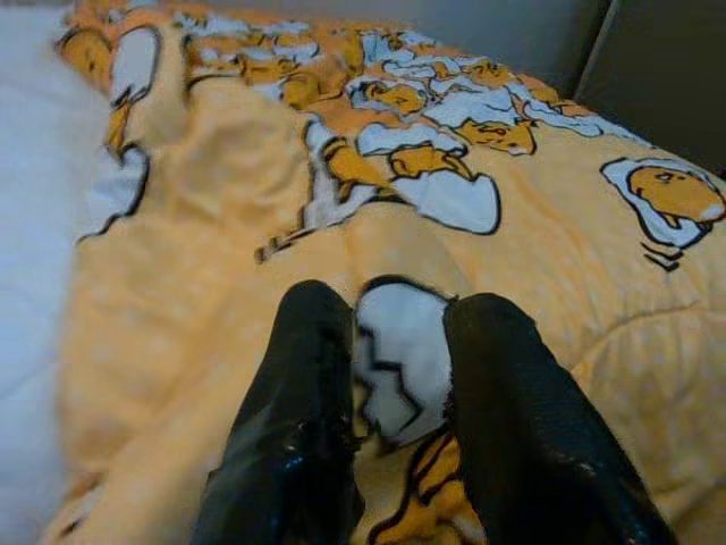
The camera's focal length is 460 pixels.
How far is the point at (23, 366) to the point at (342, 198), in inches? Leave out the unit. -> 8.9
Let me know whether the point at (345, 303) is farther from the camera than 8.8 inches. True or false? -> false
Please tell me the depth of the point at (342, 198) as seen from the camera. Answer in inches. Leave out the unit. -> 13.3
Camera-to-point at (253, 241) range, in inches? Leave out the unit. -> 13.8
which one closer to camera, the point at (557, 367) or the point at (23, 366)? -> point at (557, 367)
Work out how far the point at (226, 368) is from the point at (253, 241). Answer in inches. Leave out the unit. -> 5.3
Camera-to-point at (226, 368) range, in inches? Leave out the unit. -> 9.4
